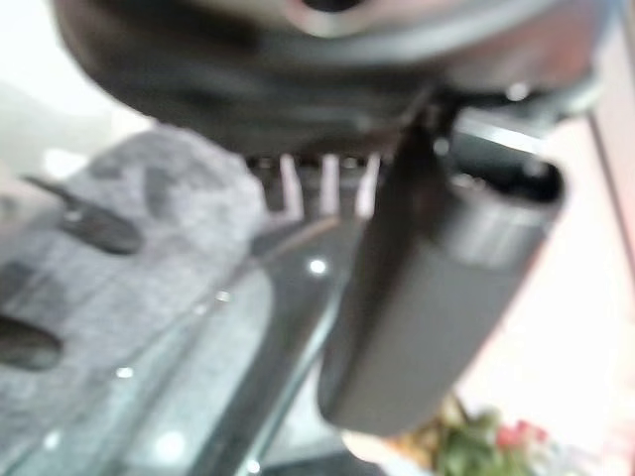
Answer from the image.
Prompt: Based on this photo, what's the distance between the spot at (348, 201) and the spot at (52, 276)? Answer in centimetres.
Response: 58 centimeters

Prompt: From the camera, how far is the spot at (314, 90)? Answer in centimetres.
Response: 5 centimeters

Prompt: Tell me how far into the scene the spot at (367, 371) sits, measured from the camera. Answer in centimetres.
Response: 8 centimeters

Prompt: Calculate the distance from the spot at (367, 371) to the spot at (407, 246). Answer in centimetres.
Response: 4 centimeters

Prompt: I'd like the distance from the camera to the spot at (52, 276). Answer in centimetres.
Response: 49 centimeters

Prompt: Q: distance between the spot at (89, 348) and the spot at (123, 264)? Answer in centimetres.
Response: 15 centimeters

